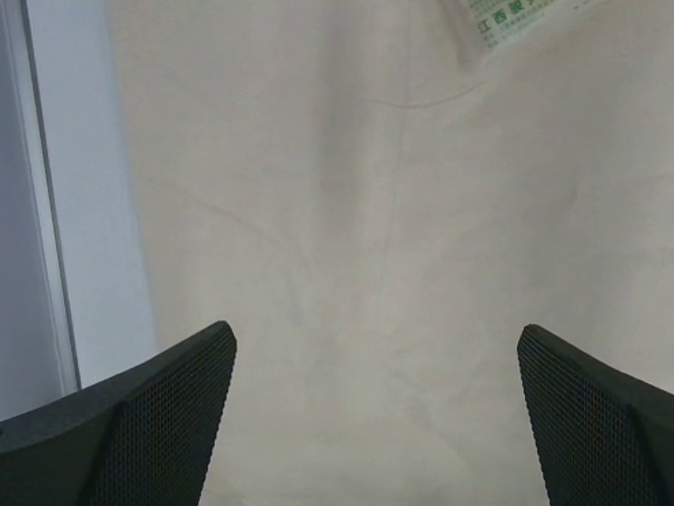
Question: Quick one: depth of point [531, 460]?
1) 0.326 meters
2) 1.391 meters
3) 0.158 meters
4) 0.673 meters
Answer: 1

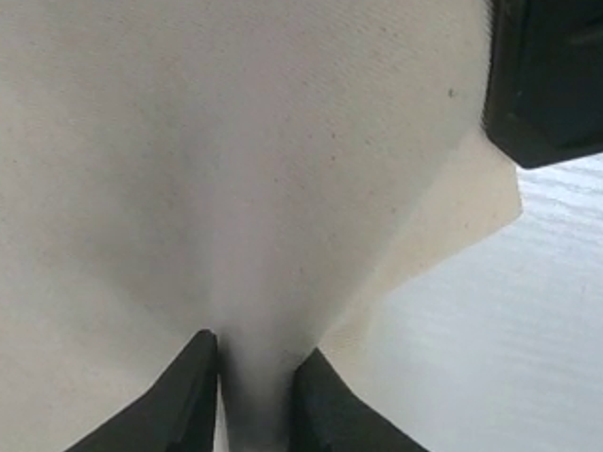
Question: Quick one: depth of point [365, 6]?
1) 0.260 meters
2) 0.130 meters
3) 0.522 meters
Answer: 2

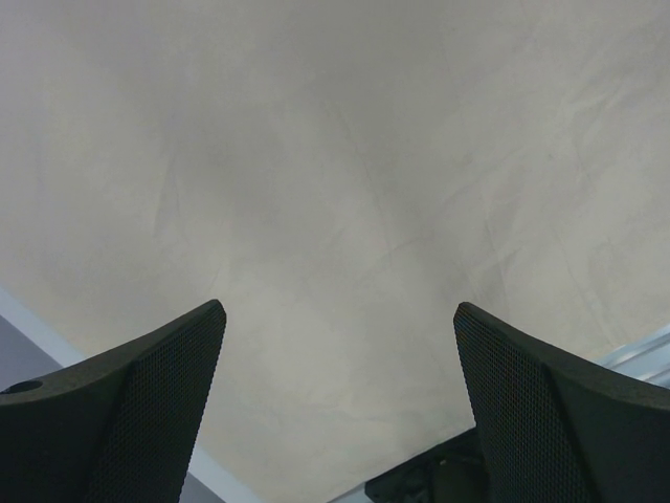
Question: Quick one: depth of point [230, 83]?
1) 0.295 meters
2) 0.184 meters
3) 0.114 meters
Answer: 1

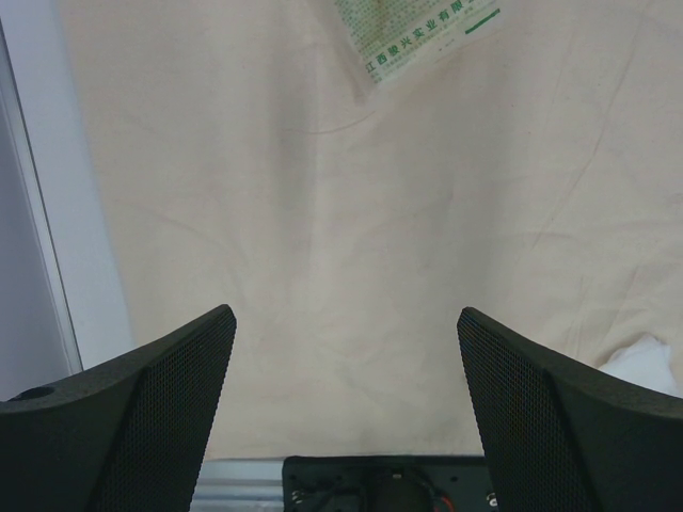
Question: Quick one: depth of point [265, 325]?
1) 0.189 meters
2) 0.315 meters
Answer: 2

